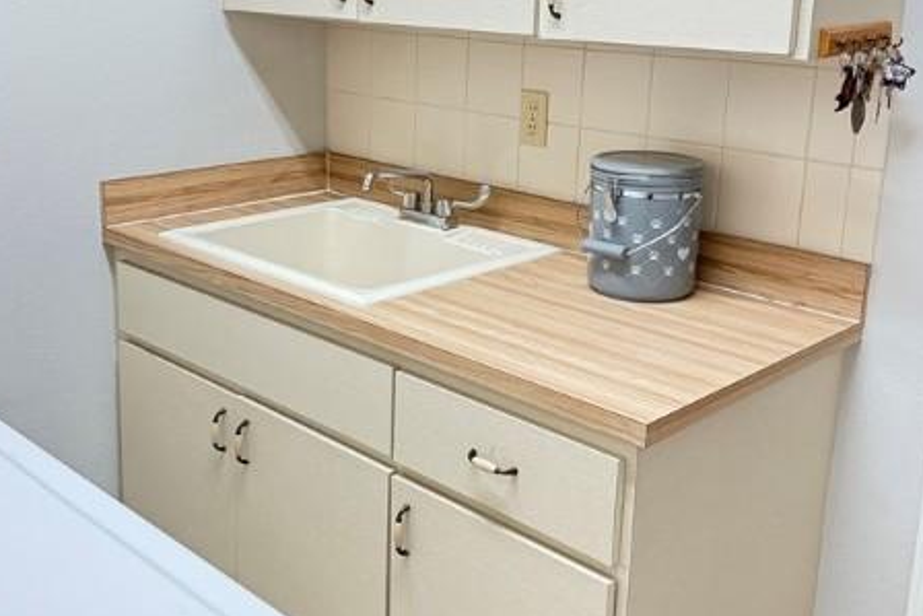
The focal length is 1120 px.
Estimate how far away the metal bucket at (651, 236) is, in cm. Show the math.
Edges: (643, 150), (643, 303)
Physical size ≈ 25.1 cm
Size in pixels = 303 - 150 = 153 px
Depth = focal length * physical size / size in pixels = 1120 * 25.1 / 153 = 183.7 cm
